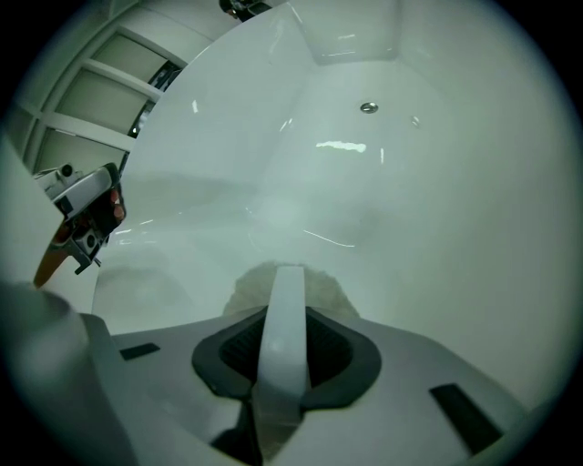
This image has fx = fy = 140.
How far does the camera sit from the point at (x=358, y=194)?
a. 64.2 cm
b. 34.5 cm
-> b
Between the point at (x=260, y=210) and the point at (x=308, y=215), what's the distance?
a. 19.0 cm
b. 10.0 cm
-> a
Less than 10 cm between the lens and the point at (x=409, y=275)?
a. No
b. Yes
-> a
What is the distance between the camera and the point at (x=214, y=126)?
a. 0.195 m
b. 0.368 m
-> b
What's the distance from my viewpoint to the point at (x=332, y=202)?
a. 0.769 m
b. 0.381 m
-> b
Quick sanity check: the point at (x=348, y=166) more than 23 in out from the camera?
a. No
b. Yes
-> a
